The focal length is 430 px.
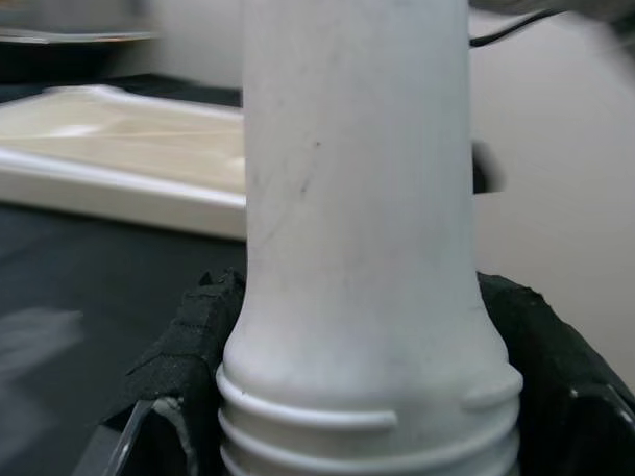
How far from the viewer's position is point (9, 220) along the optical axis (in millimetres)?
392

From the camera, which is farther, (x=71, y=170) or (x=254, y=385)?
(x=71, y=170)

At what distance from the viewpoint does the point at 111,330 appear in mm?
283

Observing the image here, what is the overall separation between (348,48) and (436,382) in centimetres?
4.7

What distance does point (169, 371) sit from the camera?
0.204ft

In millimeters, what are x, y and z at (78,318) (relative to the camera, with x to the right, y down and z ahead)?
(-165, 55, 290)

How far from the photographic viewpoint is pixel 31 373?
24.8 centimetres

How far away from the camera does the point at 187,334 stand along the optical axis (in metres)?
0.070

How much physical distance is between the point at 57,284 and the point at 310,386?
0.327m

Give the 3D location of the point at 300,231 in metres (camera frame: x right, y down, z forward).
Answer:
(-0.002, -0.001, 0.061)

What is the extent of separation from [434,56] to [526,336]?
0.047 meters

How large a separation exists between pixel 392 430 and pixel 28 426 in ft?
0.785

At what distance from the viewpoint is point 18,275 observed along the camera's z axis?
32.4 cm

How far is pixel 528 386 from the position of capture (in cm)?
6.6

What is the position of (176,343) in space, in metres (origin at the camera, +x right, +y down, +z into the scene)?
(-0.023, 0.017, 0.068)

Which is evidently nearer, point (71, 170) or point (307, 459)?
point (307, 459)

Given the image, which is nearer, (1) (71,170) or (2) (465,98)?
(2) (465,98)

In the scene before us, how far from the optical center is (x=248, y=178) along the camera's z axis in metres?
0.067

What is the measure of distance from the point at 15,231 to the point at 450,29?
1.403 feet

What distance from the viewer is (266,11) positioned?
0.203ft
